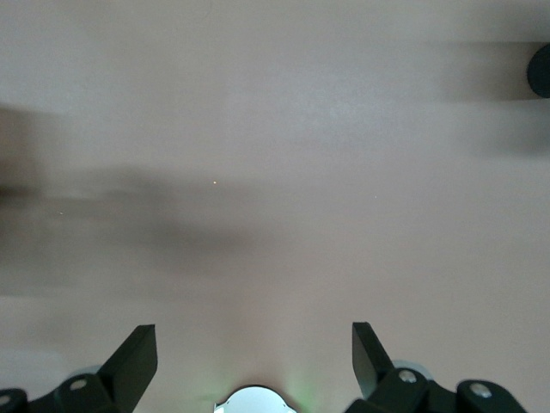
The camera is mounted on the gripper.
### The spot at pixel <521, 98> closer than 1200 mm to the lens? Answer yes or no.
yes

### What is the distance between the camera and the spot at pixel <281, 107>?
roughly 615 mm

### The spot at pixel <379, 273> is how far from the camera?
roughly 681 mm

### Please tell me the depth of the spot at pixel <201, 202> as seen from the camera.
roughly 655 mm

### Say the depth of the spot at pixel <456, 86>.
roughly 603 mm

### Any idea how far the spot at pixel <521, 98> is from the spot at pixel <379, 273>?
roughly 418 mm

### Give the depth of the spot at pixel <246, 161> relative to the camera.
roughly 637 mm

